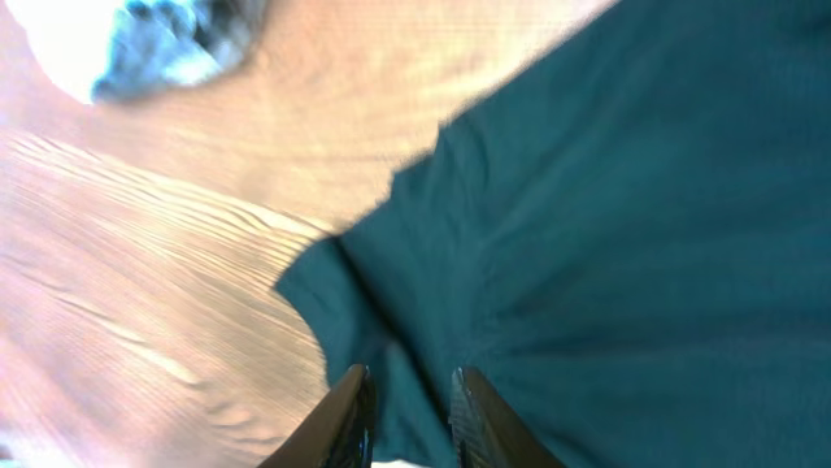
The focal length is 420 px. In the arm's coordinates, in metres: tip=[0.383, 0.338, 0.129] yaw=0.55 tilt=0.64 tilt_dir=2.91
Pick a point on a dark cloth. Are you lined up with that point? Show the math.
Dark cloth: at (587, 255)
Where the gripper would land if lowered vertically: (540, 300)
Gap right in the picture ≈ 0.023 m
Gap up in the picture ≈ 0.024 m
Picture right, in the arm's axes = (cos(yaw), sin(yaw)) = (cos(0.55), sin(0.55)) = (0.853, 0.523)
Picture up, in the arm's axes = (-sin(yaw), cos(yaw)) = (-0.523, 0.853)
Move = gap right × picture right + gap up × picture up = 0.023 × (0.853, 0.523) + 0.024 × (-0.523, 0.853) = (0.007, 0.033) m
Goal = tip + move = (0.383, 0.338) + (0.007, 0.033) = (0.390, 0.371) m
Length of the move = √(0.007² + 0.033²) = 0.034 m
Lined up (within 0.02 m)? 0.034 ≥ 0.02, so no
